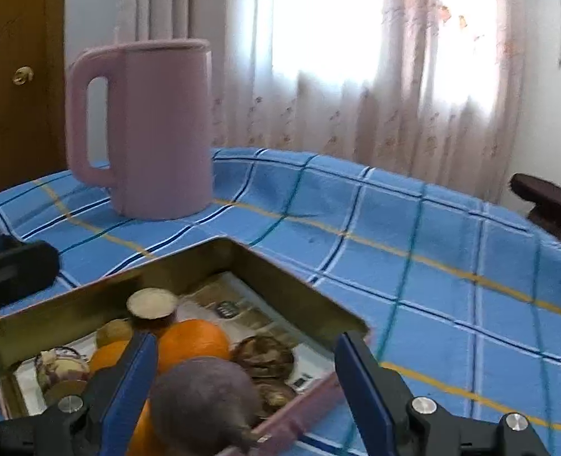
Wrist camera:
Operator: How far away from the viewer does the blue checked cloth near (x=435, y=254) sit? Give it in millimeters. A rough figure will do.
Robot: Approximately 347 millimeters.
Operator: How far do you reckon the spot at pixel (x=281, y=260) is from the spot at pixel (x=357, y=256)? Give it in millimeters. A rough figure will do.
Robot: Approximately 82 millimeters.
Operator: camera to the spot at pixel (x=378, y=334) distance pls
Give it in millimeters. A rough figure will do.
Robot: Approximately 249 millimeters.
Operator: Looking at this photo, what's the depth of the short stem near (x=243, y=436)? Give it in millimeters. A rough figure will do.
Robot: Approximately 114 millimeters.
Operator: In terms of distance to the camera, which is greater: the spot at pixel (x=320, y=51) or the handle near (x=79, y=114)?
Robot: The spot at pixel (x=320, y=51).
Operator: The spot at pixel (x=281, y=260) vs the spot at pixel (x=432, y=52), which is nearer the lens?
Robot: The spot at pixel (x=281, y=260).
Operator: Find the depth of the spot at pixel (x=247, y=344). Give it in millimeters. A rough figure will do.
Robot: Approximately 198 millimeters.
